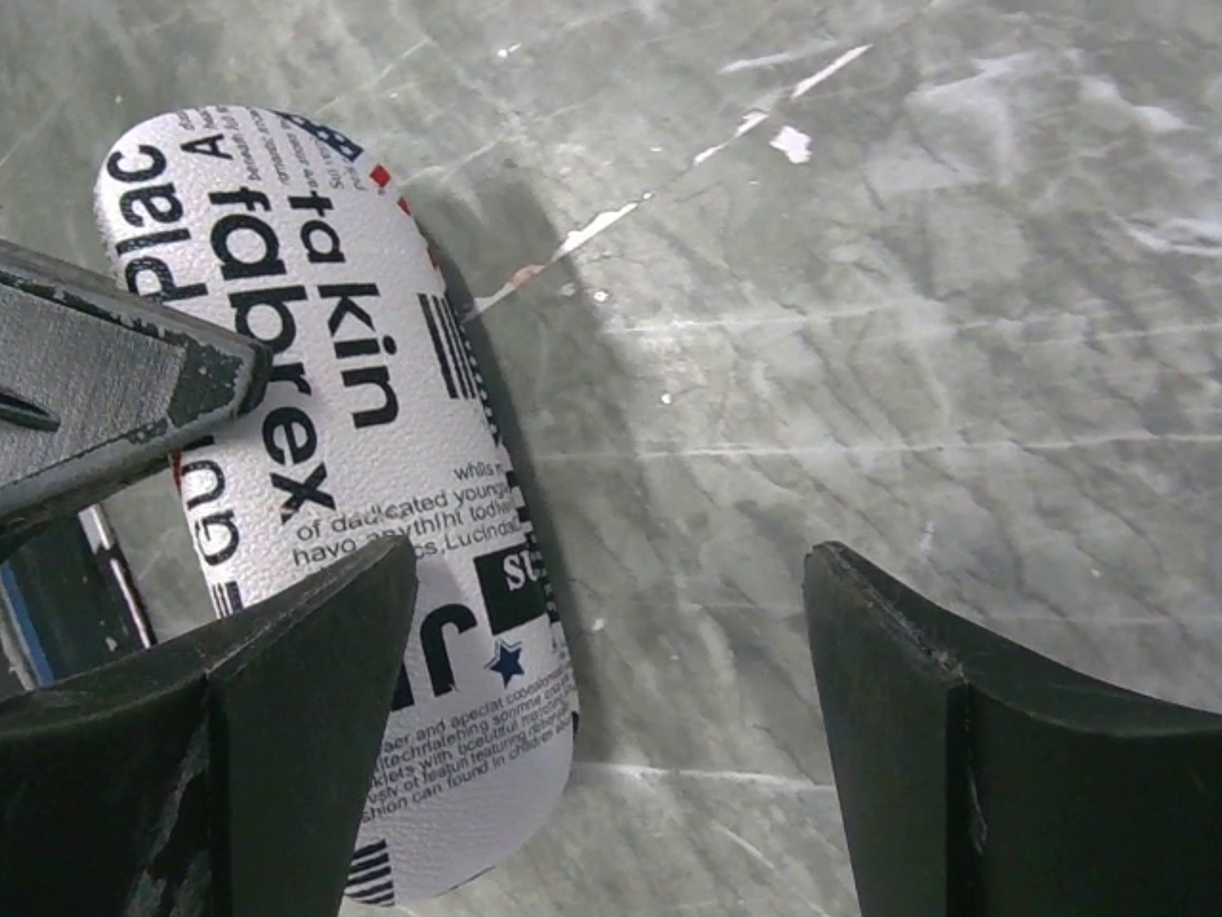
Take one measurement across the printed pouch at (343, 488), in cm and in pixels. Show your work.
Physical size ≈ 6.1 cm
Edges: (194, 540), (501, 435)
Apparent size = √((501 − 194)² + (540 − 435)²) = 324 px
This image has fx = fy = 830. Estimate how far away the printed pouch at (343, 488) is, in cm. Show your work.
Distance = focal length × physical size ÷ apparent size = 830 × 6.1 ÷ 324 = 15.6 cm
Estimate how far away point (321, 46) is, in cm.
22.1
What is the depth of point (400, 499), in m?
0.15
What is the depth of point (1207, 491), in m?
0.15
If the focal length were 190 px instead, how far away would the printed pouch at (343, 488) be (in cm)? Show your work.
Distance = focal length × physical size ÷ apparent size = 190 × 6.1 ÷ 324 = 3.6 cm
